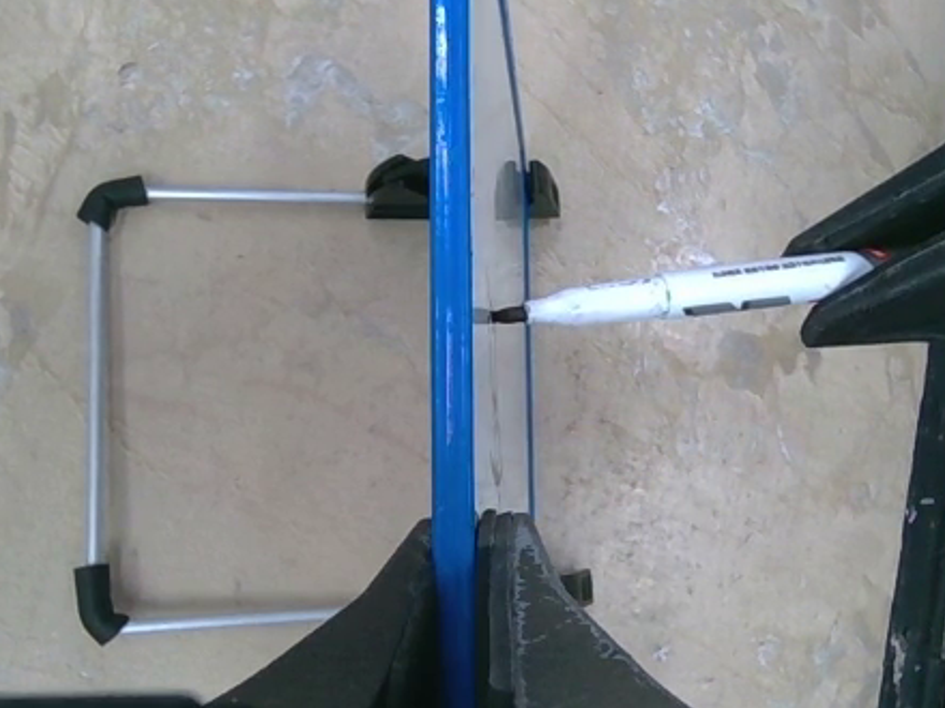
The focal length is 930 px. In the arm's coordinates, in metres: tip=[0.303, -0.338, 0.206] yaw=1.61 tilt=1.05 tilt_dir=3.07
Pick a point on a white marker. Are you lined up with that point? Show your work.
White marker: at (800, 277)
Where the gripper would land if lowered vertically: (394, 549)
Offset right in the picture ≈ 0.071 m
Offset up in the picture ≈ 0.055 m
Picture right, in the arm's axes = (cos(yaw), sin(yaw)) = (cos(1.61), sin(1.61)) = (-0.039, 0.999)
Picture up, in the arm's axes = (-sin(yaw), cos(yaw)) = (-0.999, -0.039)
Move = offset right × picture right + offset up × picture up = 0.071 × (-0.039, 0.999) + 0.055 × (-0.999, -0.039) = (-0.058, 0.069) m
Target = tip + move = (0.303, -0.338) + (-0.058, 0.069) = (0.245, -0.269) m
Distance to move = √((-0.058)² + 0.069²) = 0.090 m
Lined up (within 0.02 m)? 0.090 ≥ 0.02, so no
